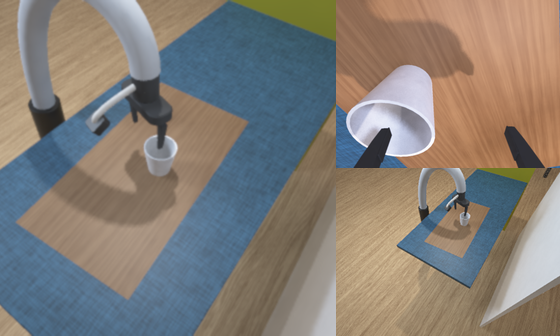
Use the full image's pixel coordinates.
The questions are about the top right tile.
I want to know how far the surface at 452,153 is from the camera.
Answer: around 303 mm
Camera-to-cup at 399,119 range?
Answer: around 194 mm
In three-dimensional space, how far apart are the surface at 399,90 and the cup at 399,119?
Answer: around 72 mm
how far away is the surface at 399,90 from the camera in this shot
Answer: around 136 mm
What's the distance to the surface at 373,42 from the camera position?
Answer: around 177 mm
